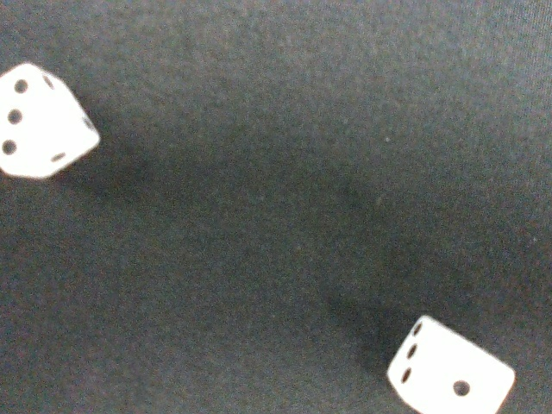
Question: is the camera less than 0.2 m away from the surface at (76,388)
Answer: yes

Question: Estimate depth: the surface at (536,51). Measure in m.
Answer: approx. 0.112 m

Question: Guess how far the surface at (23,172) is from the lens. Measure in m.
Answer: approx. 0.102 m

Question: Depth estimate for the surface at (391,363), please. Measure in m.
Answer: approx. 0.112 m

